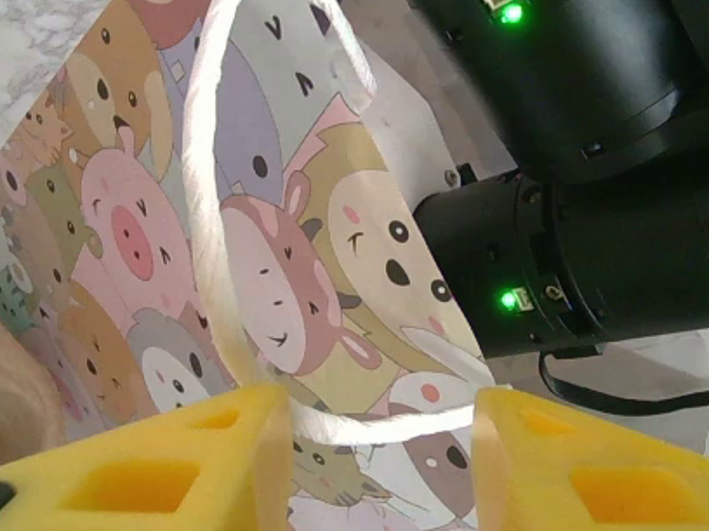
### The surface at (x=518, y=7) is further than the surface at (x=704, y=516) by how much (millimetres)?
63

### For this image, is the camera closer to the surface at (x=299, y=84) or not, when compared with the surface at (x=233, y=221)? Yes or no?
yes

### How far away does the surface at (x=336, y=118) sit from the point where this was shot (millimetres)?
151

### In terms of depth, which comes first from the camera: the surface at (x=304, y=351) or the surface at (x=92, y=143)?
surface at (x=304, y=351)

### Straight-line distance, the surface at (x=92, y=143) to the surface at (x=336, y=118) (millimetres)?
108

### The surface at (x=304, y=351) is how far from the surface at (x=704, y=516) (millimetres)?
132

